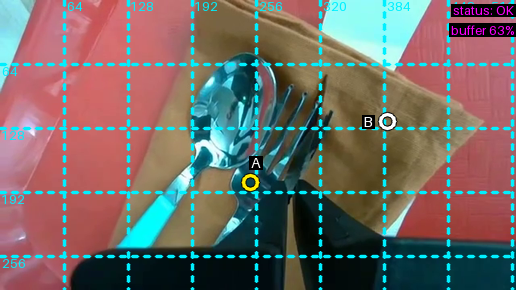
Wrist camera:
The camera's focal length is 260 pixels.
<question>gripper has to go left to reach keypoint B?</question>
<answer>No</answer>
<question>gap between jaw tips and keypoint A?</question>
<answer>Roughly 0.022m</answer>
